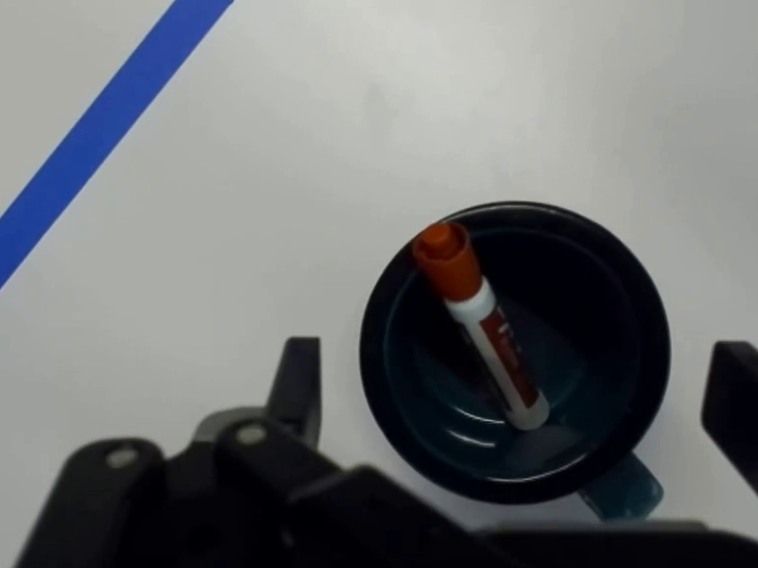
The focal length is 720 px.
width of the orange cap in scene = 2 centimetres
